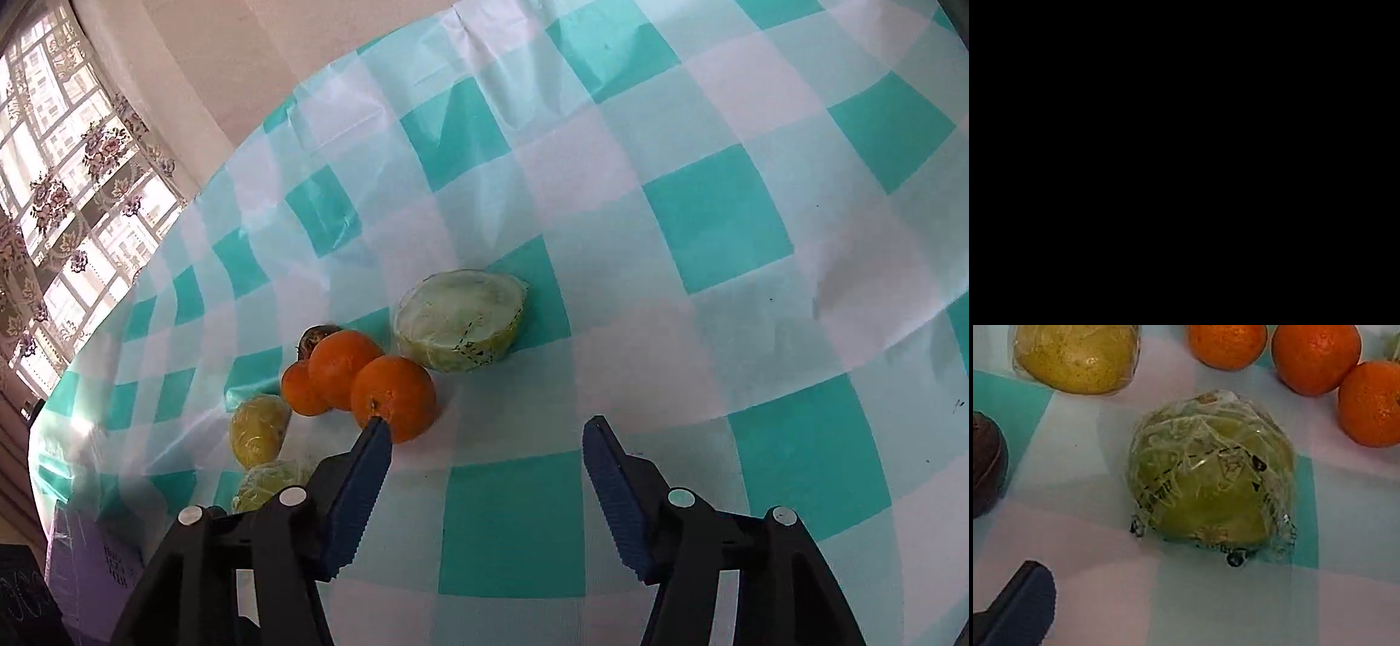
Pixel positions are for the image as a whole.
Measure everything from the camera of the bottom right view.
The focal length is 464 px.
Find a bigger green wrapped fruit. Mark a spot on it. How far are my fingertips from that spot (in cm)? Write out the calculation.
Where the fingertips would meet: at (1245, 556), depth ≈ 13.1 cm
Bigger green wrapped fruit: at (1213, 471), depth ≈ 13.6 cm
Forward = object depth - fingertip depth = 13.6 - 13.1 = 0.5 cm
Right of the fingertips ≈ -0.9 cm
Down from the fingertips ≈ -2.4 cm
Straight-line distance = sqrt(forward^2 + right^2 + down^2) = sqrt(0.5^2 + (-0.9)^2 + (-2.4)^2) = 2.6 cm
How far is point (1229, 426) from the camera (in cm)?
14.4
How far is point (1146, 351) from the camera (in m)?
0.217
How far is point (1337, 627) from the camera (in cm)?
14.6
